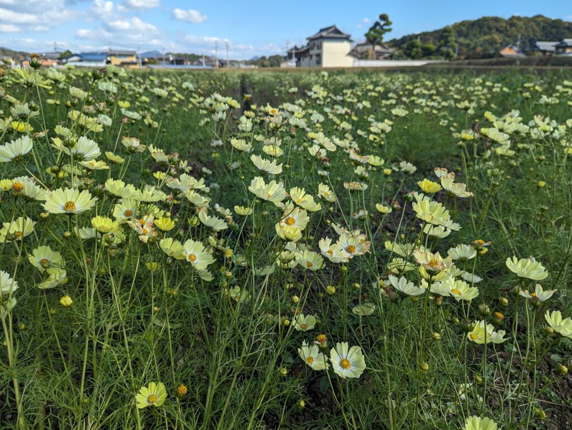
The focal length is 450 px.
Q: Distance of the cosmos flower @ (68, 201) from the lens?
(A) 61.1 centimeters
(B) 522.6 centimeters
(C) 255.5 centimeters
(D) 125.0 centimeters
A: (A) 61.1 centimeters
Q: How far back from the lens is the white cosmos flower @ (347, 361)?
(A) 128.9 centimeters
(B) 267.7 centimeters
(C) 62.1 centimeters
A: (C) 62.1 centimeters
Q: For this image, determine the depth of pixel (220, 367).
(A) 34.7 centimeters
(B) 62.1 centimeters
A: (B) 62.1 centimeters
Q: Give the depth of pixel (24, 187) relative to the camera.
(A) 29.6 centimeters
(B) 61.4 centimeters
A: (B) 61.4 centimeters
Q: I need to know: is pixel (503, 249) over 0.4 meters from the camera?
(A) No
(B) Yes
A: (B) Yes
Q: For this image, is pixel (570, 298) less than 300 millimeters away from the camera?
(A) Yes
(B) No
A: (B) No
